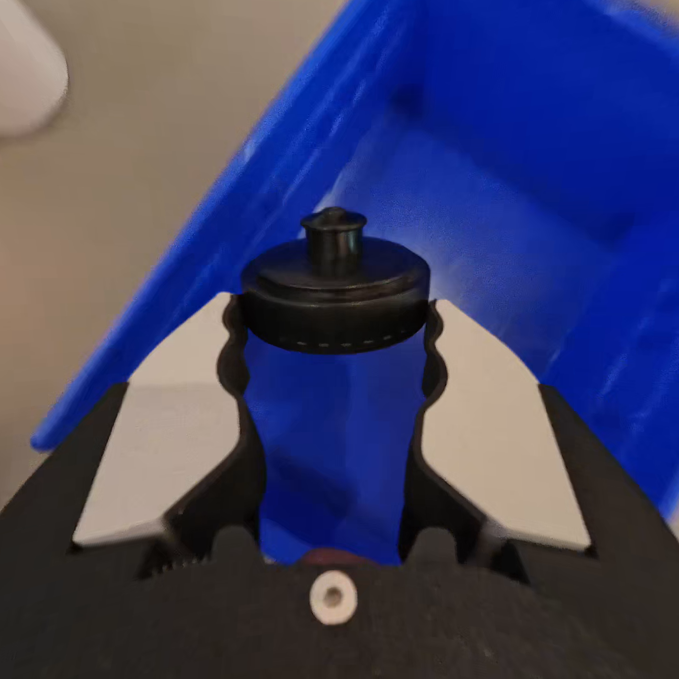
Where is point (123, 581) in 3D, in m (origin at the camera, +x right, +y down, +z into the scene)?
(-0.030, 0.034, 0.055)

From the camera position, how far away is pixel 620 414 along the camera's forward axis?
0.184 meters

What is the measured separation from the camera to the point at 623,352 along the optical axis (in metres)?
0.204

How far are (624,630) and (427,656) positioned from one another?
2.8 cm

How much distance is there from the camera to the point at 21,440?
0.767 ft

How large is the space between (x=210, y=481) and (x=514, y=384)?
68 mm

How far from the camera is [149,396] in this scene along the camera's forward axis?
0.085m

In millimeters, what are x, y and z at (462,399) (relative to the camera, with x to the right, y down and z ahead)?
(27, 13, 85)

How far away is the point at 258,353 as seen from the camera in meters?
0.243

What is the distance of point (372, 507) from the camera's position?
24.2 centimetres

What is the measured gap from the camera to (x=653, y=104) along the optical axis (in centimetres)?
18.3

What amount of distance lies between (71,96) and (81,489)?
0.287 meters

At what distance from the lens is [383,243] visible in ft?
0.457

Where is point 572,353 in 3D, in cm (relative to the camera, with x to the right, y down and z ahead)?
(14.5, 0.8, 23.9)

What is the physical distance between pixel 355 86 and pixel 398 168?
68mm

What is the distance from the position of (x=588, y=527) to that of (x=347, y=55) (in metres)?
0.194

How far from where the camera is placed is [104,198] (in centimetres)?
24.3
